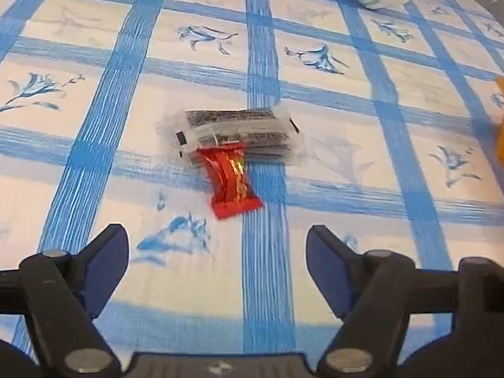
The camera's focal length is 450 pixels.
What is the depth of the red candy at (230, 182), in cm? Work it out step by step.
Physical span: about 4.3 cm
Edges: (220, 147), (239, 213)
Span in the image = sqrt((239 - 220)^2 + (213 - 147)^2) = 69 px
Distance = focal length * physical span / span in the image = 450 * 4.3 / 69 = 28.0 cm
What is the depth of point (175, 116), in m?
0.323
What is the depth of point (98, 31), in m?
0.382
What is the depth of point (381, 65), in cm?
43.4
